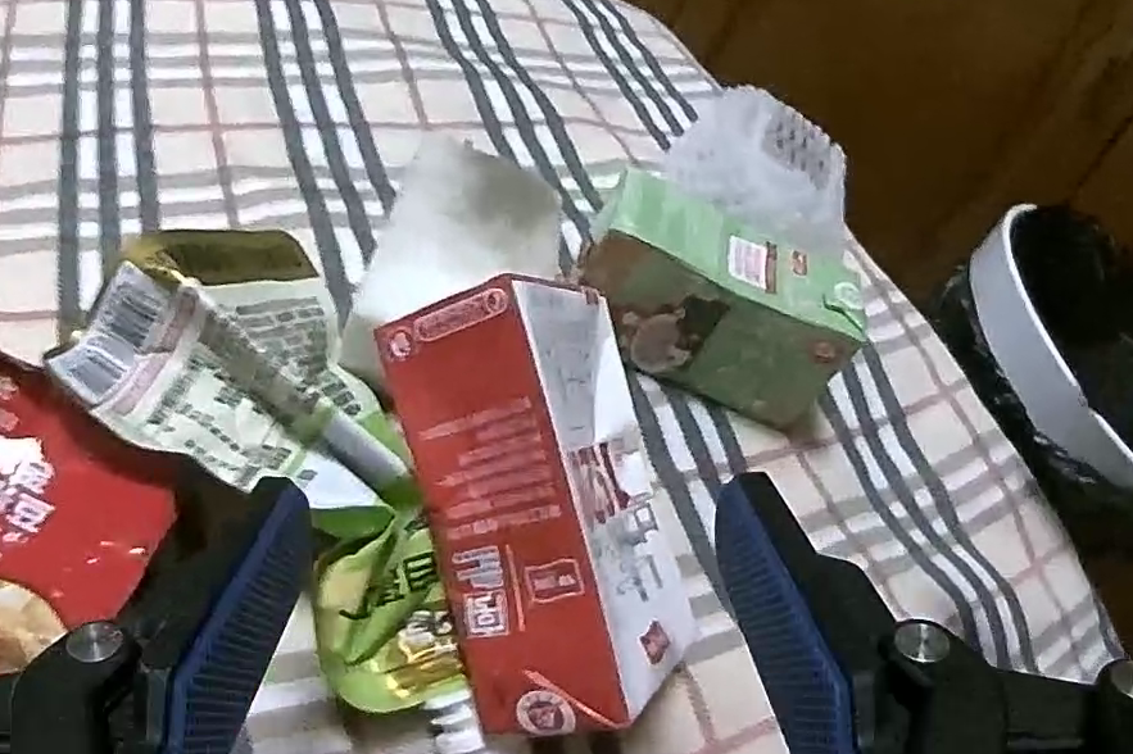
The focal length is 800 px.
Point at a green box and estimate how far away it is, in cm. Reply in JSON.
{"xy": [747, 318], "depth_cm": 22.1}
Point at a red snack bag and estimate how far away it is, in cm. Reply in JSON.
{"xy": [5, 516], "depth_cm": 13.3}
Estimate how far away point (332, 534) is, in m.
0.150
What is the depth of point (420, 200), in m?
0.220
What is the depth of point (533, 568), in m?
0.137
